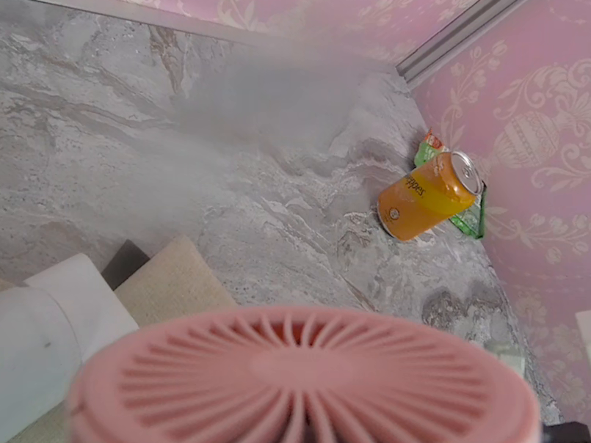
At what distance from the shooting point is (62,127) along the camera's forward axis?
0.381m

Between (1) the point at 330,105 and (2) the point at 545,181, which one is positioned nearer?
(1) the point at 330,105

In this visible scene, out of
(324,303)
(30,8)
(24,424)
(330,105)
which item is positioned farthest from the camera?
(330,105)

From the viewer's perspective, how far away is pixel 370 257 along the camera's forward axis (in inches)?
22.34

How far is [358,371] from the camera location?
0.085 metres

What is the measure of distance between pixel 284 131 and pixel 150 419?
50.5 centimetres

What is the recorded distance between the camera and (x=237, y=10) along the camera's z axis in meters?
0.574

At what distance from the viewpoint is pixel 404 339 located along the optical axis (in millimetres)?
95

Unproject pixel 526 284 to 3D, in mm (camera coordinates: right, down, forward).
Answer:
(366, 90, 795)

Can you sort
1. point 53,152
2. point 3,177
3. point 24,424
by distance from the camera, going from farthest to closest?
point 53,152
point 3,177
point 24,424

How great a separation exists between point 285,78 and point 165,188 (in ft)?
0.810

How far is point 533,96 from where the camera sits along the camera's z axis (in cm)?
75.5

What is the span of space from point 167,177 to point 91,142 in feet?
0.221

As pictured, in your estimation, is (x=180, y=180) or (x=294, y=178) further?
(x=294, y=178)

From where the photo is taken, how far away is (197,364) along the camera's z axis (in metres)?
0.083

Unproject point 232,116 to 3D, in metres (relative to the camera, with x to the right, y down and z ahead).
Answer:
(-0.066, -0.104, 0.511)

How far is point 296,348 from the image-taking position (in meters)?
0.091

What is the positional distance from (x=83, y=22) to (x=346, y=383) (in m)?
0.447

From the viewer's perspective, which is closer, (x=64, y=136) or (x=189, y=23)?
(x=64, y=136)

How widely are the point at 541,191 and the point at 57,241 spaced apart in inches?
27.12

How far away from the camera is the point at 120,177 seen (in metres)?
0.399

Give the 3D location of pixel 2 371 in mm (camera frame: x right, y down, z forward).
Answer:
(-138, 65, 241)

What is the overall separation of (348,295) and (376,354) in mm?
434
